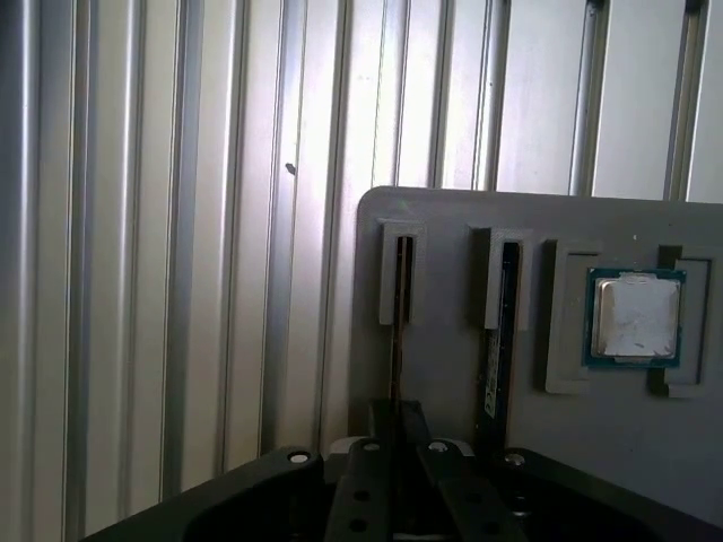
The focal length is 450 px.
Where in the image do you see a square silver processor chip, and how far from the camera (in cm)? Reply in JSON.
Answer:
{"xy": [638, 320], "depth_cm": 16.2}

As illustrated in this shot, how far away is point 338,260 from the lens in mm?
176

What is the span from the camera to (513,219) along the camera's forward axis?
169 mm

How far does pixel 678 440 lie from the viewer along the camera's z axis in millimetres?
178

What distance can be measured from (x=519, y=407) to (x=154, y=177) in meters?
0.169

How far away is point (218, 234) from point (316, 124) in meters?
0.057

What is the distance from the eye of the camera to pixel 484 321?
15.8 centimetres

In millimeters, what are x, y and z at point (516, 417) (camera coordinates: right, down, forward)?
(61, 56, 175)

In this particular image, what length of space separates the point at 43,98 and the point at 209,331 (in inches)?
4.35

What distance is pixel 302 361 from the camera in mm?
178

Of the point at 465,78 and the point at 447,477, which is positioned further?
the point at 465,78

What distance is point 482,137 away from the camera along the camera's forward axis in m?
0.175

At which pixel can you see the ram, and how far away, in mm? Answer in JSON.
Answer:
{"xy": [497, 340], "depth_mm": 161}

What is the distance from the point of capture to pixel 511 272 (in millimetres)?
152

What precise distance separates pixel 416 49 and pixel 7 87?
159 mm

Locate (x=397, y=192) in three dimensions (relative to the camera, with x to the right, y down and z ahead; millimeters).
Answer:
(13, -32, 170)

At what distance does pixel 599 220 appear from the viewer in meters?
0.169

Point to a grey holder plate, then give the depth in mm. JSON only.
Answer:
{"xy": [452, 216], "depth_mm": 169}

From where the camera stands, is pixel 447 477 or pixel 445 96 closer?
pixel 447 477

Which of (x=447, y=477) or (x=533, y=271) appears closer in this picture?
(x=447, y=477)
